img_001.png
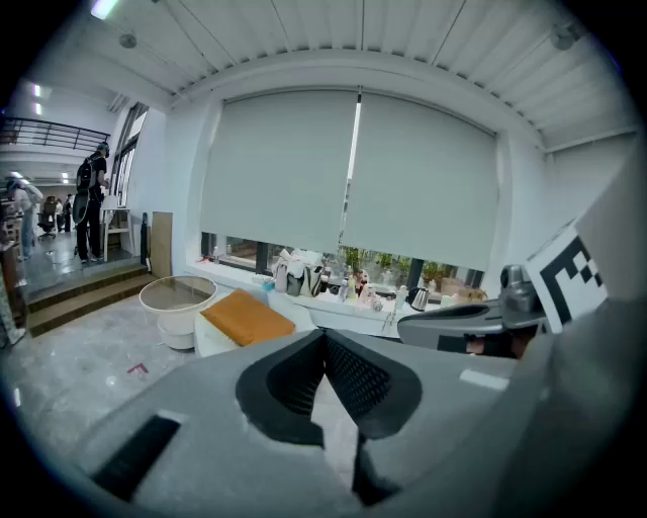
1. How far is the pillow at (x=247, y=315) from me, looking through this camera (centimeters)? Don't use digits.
eighty-eight centimetres
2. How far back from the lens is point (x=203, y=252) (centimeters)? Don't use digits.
one hundred seventy-two centimetres
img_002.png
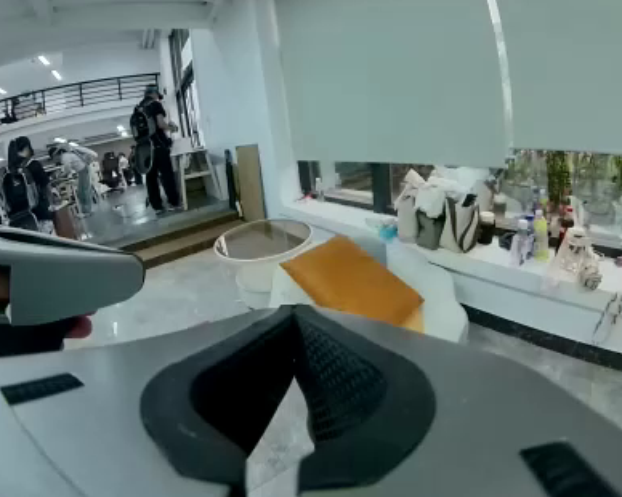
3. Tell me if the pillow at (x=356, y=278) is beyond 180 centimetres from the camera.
no
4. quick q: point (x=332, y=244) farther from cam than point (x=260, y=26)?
no
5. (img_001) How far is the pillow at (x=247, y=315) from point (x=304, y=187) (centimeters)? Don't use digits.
one hundred eighteen centimetres
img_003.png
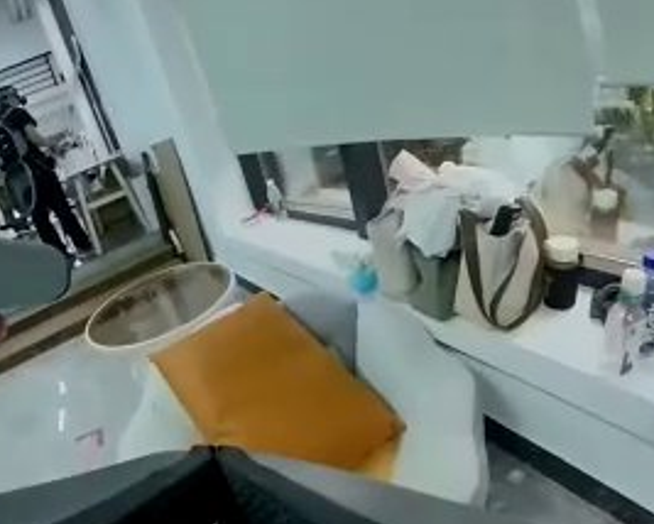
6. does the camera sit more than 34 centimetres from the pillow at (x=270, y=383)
yes
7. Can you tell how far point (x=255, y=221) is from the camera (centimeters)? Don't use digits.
two hundred three centimetres
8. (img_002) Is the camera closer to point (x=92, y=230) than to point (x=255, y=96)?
no
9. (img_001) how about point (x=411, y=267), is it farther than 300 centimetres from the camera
no
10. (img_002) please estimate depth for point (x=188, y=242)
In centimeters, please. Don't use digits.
two hundred forty-five centimetres
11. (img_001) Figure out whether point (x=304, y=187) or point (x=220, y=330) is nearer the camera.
point (x=220, y=330)
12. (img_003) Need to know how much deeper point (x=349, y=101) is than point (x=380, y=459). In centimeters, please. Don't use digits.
thirty-eight centimetres
